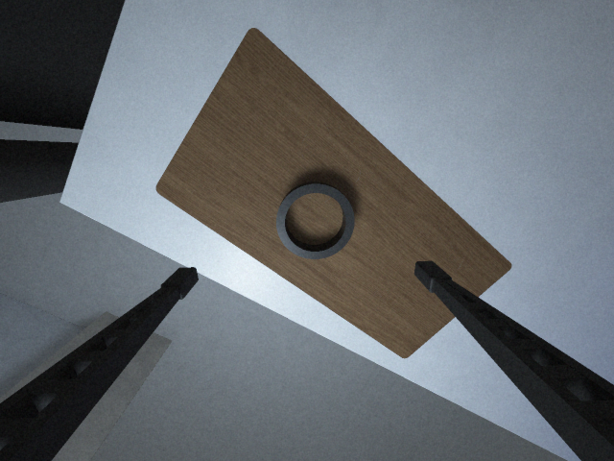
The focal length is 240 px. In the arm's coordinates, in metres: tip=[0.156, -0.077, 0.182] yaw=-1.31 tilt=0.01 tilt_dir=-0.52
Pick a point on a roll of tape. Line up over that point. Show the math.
Roll of tape: pixel (323, 247)
Going straight down, the gripper lands at: (303, 194)
Offset right in the picture ≈ 0.025 m
Offset up in the picture ≈ -0.069 m
Picture right, in the arm's axes = (cos(yaw), sin(yaw)) = (cos(-1.31), sin(-1.31)) = (0.258, -0.966)
Picture up, in the arm's axes = (-sin(yaw), cos(yaw)) = (0.966, 0.258)
Move = offset right × picture right + offset up × picture up = 0.025 × (0.258, -0.966) + (-0.069) × (0.966, 0.258) = (-0.060, -0.042) m
New position = tip + move = (0.156, -0.077) + (-0.060, -0.042) = (0.096, -0.119) m
Distance to move = √((-0.060)² + (-0.042)²) = 0.073 m
Already lined up (within 0.02 m)? 0.073 ≥ 0.02, so no
